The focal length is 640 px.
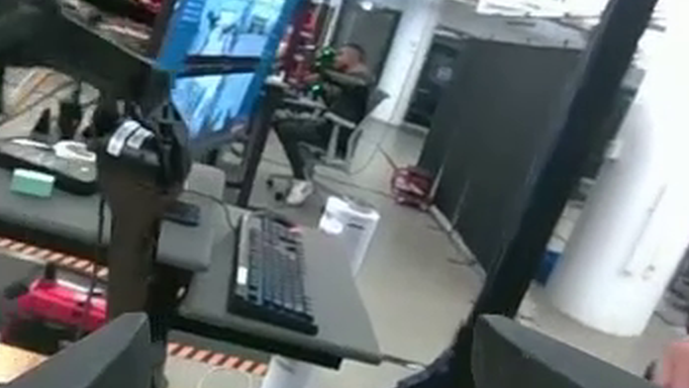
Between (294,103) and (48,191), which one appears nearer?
(48,191)

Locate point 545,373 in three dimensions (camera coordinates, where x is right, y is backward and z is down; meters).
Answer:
(0.026, -0.087, 0.024)

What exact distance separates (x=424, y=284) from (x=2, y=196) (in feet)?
10.986

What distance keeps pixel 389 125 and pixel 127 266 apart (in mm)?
4960

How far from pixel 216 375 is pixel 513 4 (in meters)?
3.916

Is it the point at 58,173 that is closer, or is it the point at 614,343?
the point at 58,173

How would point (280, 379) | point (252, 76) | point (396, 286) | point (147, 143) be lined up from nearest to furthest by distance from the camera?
point (147, 143), point (252, 76), point (280, 379), point (396, 286)

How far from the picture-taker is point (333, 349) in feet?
3.410

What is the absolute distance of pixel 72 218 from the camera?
0.969 m

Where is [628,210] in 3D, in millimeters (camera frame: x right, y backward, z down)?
(1711, -4169, 111)

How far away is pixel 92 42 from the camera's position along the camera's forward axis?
0.417 m

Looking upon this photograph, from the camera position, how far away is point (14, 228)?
3.031 ft

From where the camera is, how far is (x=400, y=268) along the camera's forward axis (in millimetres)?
4236

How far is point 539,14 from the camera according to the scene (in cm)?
511.3

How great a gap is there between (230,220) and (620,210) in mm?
3423

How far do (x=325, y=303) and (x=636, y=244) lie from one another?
350.0 centimetres

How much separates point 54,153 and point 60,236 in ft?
0.862

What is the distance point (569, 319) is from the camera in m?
4.286

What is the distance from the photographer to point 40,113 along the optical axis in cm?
122.1

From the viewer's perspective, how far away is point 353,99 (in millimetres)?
4835

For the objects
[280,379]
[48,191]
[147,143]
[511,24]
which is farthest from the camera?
[511,24]

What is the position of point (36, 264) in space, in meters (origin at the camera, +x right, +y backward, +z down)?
(-1.008, -1.976, 0.228)

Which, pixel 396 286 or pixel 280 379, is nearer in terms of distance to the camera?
pixel 280 379
